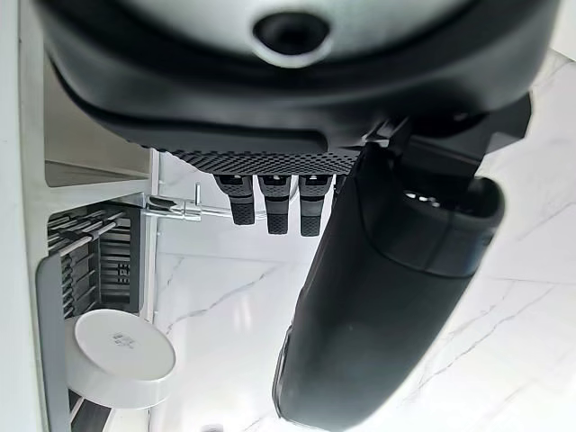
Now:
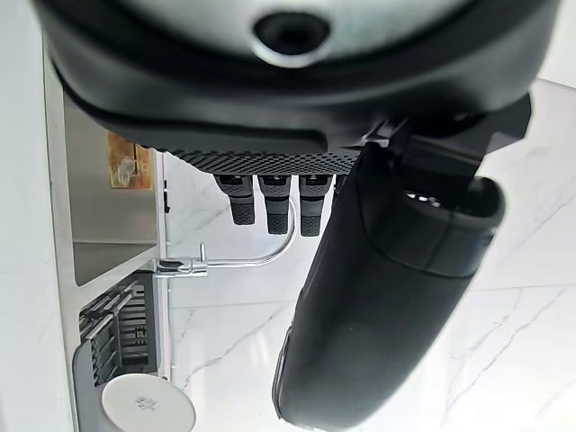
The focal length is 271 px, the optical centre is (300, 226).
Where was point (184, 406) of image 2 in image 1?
[164, 348]
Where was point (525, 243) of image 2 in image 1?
[527, 236]
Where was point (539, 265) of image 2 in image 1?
[536, 260]
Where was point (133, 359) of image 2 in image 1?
[114, 297]
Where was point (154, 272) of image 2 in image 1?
[142, 208]
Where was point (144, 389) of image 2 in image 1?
[122, 325]
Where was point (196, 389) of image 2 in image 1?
[178, 337]
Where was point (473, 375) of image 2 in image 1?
[452, 357]
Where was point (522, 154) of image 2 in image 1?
[545, 143]
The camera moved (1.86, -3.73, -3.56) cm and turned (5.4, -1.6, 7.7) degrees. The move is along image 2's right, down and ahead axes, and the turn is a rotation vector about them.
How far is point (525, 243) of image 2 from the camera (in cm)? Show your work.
Same point in image 1: (527, 236)
Lens distortion: small
Without the rotation = (527, 236) rotated by (-5.4, 1.6, -7.7) degrees = (542, 230)
Shift in x = 542 − 525 = 17 px
Pixels from centre = 542 − 300 = 242 px
Depth = (focal length × move right − pixels from centre × move ahead) / shift = (271 × 1.86 − 242 × (-3.56)) / 17 = (504.06 − (-861.52)) / 17 = 1365.58 / 17 = 80.3 cm
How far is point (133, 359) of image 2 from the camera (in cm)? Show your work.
Same point in image 1: (114, 297)
Lens distortion: small
Without the rotation = (114, 297) rotated by (-5.4, 1.6, -7.7) degrees = (132, 348)
Shift in y = 348 − 359 = -11 px
Pixels from centre = 348 − 226 = 122 px
Depth = (focal length × move down − pixels from centre × move ahead) / shift = (271 × (-3.73) − 122 × (-3.56)) / (-11) = (-1010.83 − (-434.32)) / (-11) = -576.51 / (-11) = 52.4 cm
